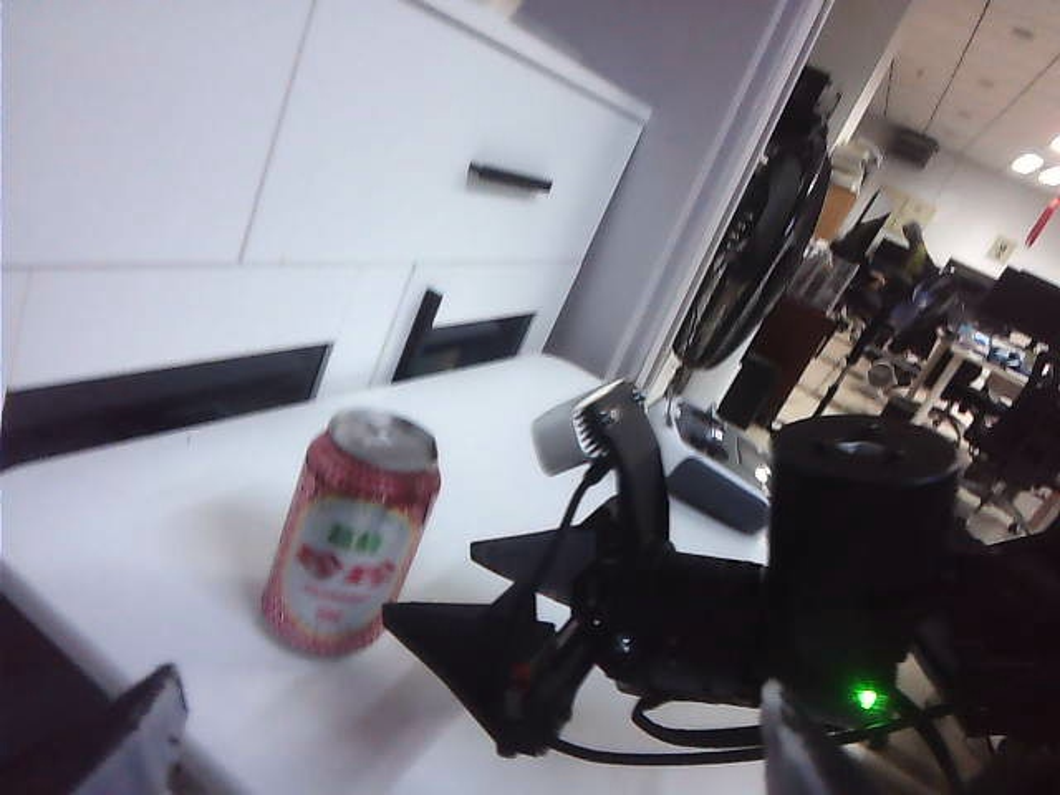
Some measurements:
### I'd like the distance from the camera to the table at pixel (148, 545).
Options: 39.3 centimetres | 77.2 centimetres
39.3 centimetres

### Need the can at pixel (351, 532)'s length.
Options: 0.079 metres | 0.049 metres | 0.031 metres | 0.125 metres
0.125 metres

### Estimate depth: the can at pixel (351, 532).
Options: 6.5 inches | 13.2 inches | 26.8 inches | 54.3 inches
13.2 inches

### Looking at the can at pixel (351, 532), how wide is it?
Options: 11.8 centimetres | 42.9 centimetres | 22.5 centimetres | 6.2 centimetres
6.2 centimetres

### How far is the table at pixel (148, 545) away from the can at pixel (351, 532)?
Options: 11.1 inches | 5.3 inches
5.3 inches

